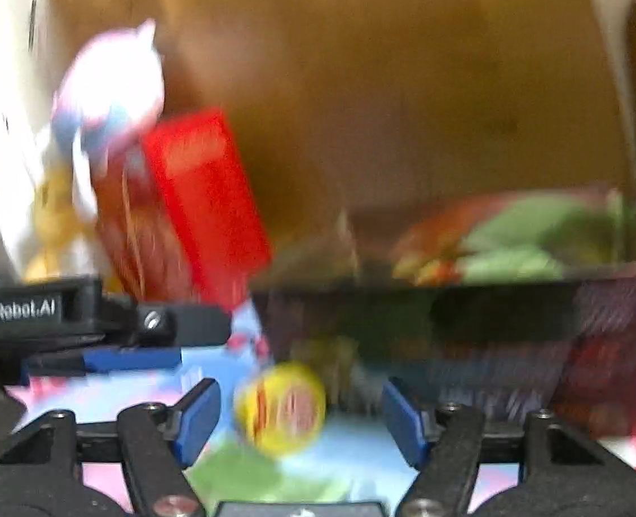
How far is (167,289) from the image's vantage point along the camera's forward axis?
43.1 centimetres

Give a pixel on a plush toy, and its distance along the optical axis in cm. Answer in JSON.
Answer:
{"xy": [113, 88], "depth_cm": 38.4}

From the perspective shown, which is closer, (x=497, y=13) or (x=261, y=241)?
(x=497, y=13)

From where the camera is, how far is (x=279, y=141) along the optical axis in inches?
16.73

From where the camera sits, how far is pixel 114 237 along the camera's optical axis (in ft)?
1.500

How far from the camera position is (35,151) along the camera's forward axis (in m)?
0.699

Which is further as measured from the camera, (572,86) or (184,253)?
(184,253)

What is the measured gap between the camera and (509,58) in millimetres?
275

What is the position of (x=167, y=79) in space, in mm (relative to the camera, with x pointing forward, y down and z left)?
(465, -224, 182)

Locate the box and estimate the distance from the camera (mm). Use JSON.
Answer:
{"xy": [468, 331], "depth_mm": 165}

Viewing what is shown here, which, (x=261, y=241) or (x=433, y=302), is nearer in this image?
(x=433, y=302)

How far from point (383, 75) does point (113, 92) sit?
27.5 cm

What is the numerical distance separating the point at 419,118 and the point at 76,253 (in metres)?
0.447

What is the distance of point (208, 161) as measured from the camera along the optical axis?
40.4 cm

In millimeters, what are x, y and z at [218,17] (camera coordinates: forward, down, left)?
(388, -259, 102)

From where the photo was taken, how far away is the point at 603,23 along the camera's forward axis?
0.229 meters

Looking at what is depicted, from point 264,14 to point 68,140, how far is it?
242 mm

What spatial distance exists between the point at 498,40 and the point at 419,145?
119 millimetres

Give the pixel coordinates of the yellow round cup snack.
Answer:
(282, 411)

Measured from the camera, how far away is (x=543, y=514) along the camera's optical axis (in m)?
0.048
